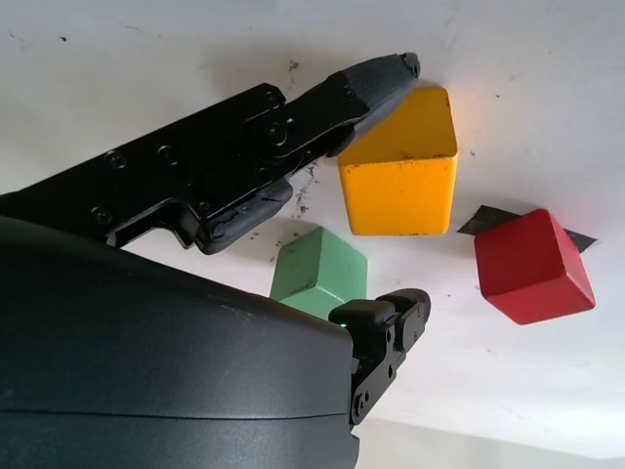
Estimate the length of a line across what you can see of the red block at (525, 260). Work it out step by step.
True size ≈ 6.3 cm
Edge pixels: (511, 221), (546, 318)
Apparent size = √((546 - 511)² + (318 - 221)²) = 103 px
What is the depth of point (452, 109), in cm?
18.2
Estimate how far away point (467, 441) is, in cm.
74.8
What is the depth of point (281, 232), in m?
0.273
